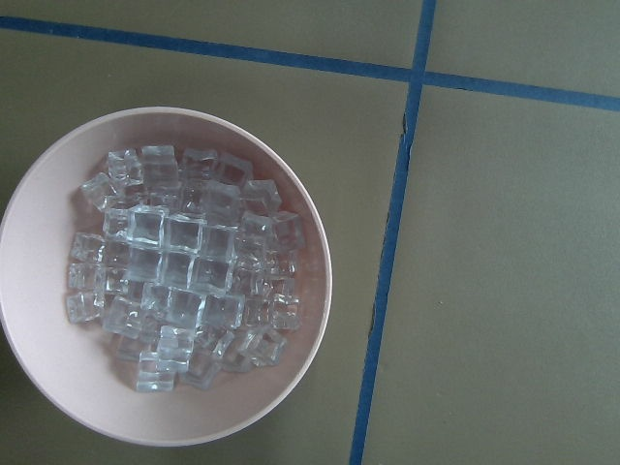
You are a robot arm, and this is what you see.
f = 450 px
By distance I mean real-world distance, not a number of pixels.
[request] Let me check the distance from the spot at (x=293, y=217) to the spot at (x=309, y=46).
[reply] 5.5 inches
[request] the depth at the spot at (x=414, y=395)?
[reply] 14.1 inches
[request] Can you tell how far the spot at (x=309, y=46) is from the camera?
[reply] 13.6 inches
[request] What depth does the camera see the spot at (x=293, y=217) at?
[reply] 12.0 inches
[request] For this image, determine the depth of the spot at (x=458, y=20).
[reply] 13.4 inches
[request] need distance the spot at (x=414, y=395) to the spot at (x=119, y=335)
[reply] 9.0 inches
[request] Camera distance of the spot at (x=475, y=138)?
[reply] 13.5 inches
